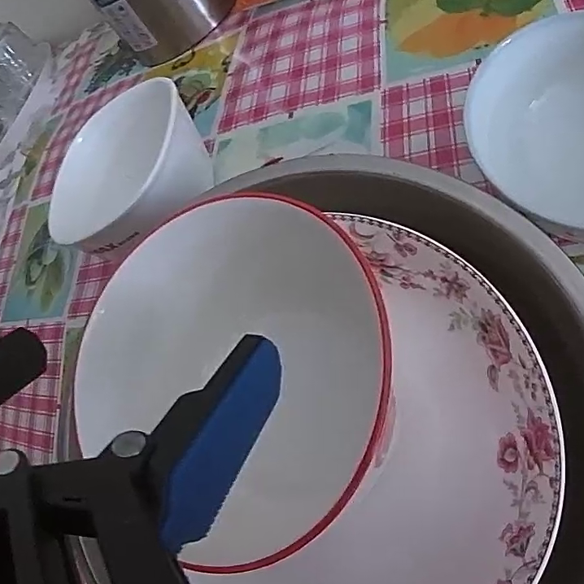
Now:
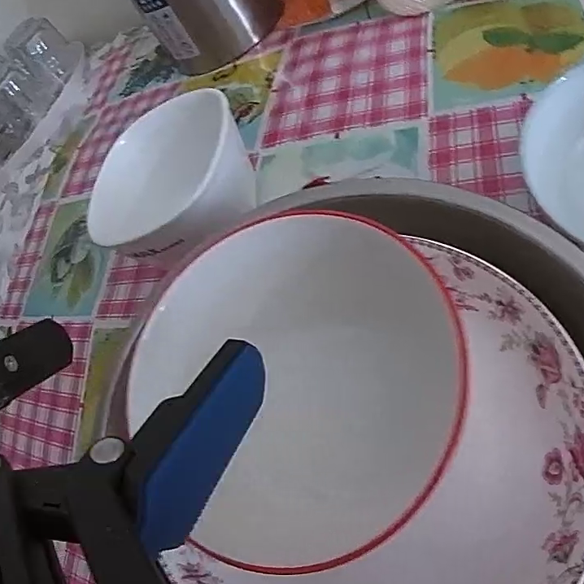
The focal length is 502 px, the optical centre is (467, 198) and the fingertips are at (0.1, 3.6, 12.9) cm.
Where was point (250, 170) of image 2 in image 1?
[205, 157]
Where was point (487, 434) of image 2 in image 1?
[436, 420]
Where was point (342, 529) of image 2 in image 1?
[279, 523]
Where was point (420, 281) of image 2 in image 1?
[343, 261]
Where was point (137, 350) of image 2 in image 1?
[80, 352]
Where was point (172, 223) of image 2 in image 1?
[122, 217]
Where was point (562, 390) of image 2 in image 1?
[513, 370]
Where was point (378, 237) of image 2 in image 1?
[304, 218]
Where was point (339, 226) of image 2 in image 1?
[268, 208]
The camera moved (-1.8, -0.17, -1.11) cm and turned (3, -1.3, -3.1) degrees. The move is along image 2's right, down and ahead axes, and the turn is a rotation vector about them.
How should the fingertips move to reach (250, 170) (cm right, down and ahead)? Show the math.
In image 1: (205, 157)
Lens distortion: too large to triangulate
Depth by eye ≈ 28.7 cm
Right of the camera ≈ -13.3 cm
Down from the camera ≈ -1.7 cm
From the fingertips = (right, down, depth) - fingertips = (-13.3, -1.7, 28.7) - (0.1, 3.6, 12.9) = (-13.4, -5.3, 15.8) cm
Between the fingers? no
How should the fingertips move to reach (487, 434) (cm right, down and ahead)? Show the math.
In image 1: (436, 420)
Lens distortion: too large to triangulate
Depth by eye ≈ 17.3 cm
Right of the camera ≈ 0.8 cm
Down from the camera ≈ 8.9 cm
From the fingertips = (right, down, depth) - fingertips = (0.8, 8.9, 17.3) - (0.1, 3.6, 12.9) = (0.7, 5.3, 4.4) cm
Between the fingers? no
